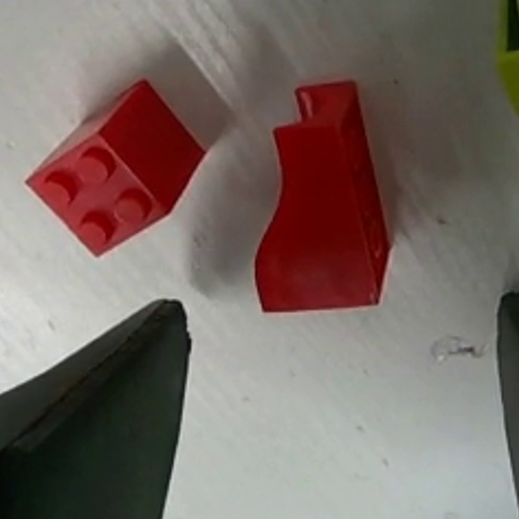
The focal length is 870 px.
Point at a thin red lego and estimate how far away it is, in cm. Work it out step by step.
Position in the image: (326, 247)
Opposite edges: (322, 84), (322, 308)
Apparent span = 308 - 84 = 224 px
Actual span ≈ 3.5 cm
Distance = focal length · actual span / apparent span = 870 · 3.5 / 224 = 13.6 cm
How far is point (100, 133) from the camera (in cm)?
12.4
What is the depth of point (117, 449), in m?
0.107
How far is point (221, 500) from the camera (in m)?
0.189
